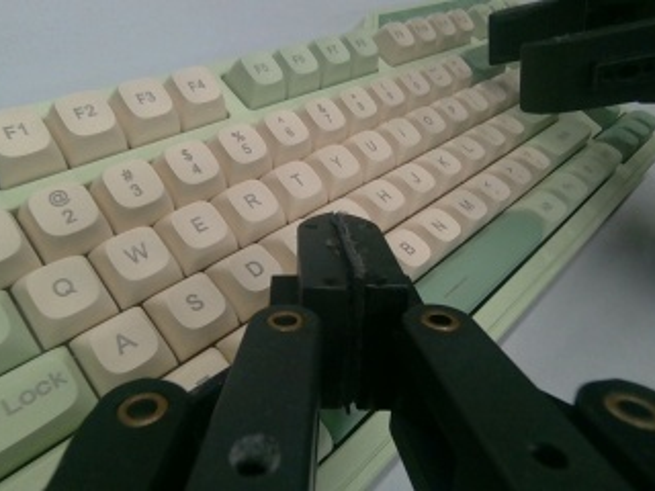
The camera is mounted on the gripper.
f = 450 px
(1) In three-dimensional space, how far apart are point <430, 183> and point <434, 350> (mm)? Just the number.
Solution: 106
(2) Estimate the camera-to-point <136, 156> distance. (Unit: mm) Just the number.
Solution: 128
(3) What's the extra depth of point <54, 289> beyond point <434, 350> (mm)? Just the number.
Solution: 26
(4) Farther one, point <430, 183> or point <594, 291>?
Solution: point <594, 291>
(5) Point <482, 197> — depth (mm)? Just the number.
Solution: 172
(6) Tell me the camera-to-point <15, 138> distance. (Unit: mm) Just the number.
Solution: 107
